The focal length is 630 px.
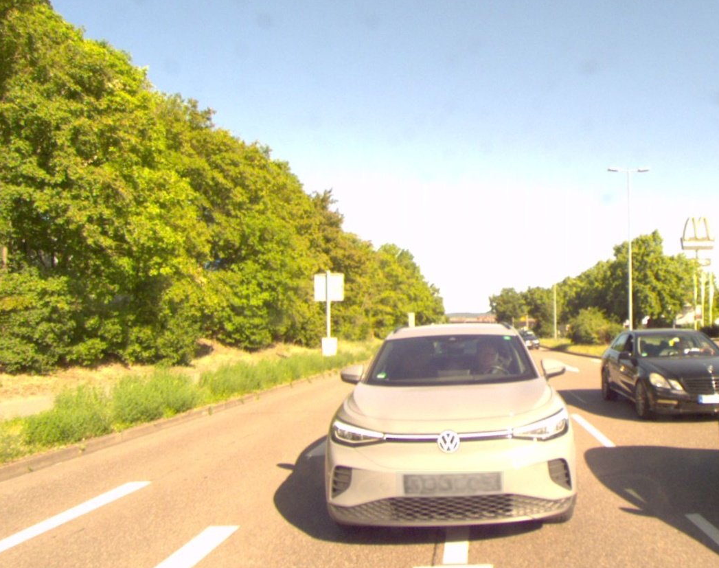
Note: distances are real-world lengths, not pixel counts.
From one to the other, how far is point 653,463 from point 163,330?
17.9m

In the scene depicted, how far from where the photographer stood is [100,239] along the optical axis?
17405 mm

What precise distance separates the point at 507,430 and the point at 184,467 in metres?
5.75

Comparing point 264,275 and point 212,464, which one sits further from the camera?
point 264,275

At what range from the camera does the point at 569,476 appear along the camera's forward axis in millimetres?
4079

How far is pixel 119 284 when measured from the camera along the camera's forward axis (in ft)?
60.7

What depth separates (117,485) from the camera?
781cm

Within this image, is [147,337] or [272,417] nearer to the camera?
[272,417]

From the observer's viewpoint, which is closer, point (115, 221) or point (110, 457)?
point (110, 457)

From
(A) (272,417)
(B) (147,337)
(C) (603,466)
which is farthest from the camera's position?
(B) (147,337)

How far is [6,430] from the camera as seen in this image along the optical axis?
10.5 metres

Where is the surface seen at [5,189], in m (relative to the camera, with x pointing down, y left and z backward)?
(-1.90, 7.20, -15.02)

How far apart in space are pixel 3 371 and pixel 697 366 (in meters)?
15.1

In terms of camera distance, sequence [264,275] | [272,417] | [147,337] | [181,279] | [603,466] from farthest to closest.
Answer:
1. [264,275]
2. [181,279]
3. [147,337]
4. [272,417]
5. [603,466]

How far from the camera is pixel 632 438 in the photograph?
8.46 metres

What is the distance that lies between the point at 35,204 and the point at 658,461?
13.7 meters

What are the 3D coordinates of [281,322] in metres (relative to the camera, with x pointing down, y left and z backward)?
(2.17, 3.81, -35.03)

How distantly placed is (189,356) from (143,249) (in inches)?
222

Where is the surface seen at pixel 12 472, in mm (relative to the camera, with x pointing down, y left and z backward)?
(2303, 4016, -8227)

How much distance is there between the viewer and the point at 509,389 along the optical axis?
5085 mm

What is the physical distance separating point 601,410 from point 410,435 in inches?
333

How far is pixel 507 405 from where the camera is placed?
15.6 ft

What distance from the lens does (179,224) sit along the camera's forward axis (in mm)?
21492
